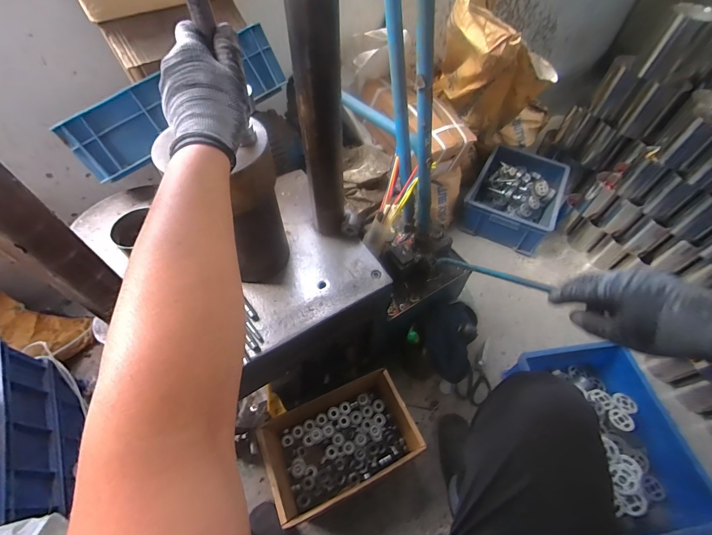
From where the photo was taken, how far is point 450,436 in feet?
2.723

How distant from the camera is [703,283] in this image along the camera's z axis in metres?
0.938

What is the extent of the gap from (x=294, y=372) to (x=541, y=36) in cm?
182.3

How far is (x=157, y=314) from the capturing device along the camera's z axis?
21.1 centimetres

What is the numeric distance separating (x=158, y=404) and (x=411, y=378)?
83.2 cm

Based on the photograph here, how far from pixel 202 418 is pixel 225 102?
28.7 cm

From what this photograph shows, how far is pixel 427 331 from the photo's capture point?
2.605ft

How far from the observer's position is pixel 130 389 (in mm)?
187

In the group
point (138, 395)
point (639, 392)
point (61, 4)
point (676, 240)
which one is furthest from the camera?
point (676, 240)

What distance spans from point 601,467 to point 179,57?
677 millimetres

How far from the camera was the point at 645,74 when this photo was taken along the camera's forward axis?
96.8cm

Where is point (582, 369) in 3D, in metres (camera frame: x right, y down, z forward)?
(0.638, 0.287, 0.924)

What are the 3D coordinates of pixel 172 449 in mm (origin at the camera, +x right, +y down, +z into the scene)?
(-104, 103, 186)

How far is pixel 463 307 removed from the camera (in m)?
0.866

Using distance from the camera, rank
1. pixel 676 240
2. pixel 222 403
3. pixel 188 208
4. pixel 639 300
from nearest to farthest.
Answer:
pixel 222 403 → pixel 188 208 → pixel 639 300 → pixel 676 240

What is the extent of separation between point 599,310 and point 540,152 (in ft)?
4.014

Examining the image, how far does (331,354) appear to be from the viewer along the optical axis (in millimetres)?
891

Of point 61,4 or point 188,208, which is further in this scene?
point 61,4

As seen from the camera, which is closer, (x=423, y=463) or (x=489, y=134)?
(x=423, y=463)

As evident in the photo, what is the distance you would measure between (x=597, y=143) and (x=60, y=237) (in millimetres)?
1521

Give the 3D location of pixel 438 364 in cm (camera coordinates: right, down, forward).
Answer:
(19.5, 22.8, 77.7)

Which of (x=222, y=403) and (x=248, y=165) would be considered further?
(x=248, y=165)

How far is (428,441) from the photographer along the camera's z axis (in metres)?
0.846
